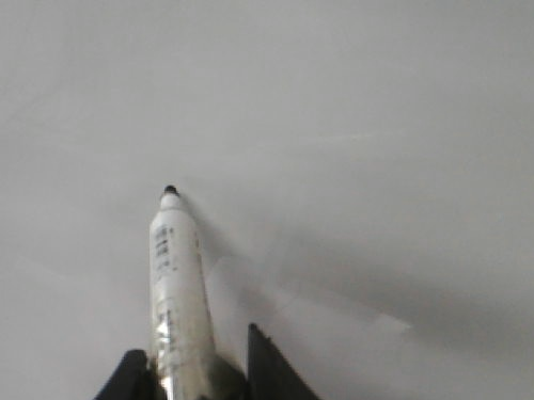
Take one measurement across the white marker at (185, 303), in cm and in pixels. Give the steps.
True size: about 1.4 cm
Opposite edges: (151, 305), (206, 302)
Apparent size = sqrt((206 - 151)^2 + (305 - 302)^2) = 55 px
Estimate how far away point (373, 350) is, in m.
0.185
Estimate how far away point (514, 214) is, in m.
0.142
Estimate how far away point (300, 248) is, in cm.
18.1
